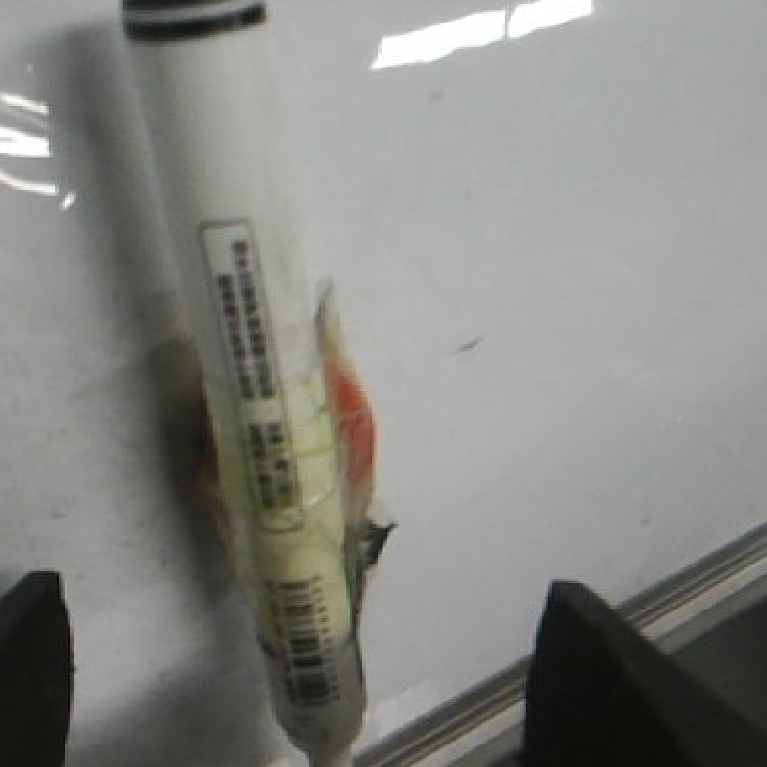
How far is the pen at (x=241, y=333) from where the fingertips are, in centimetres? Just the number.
3.9
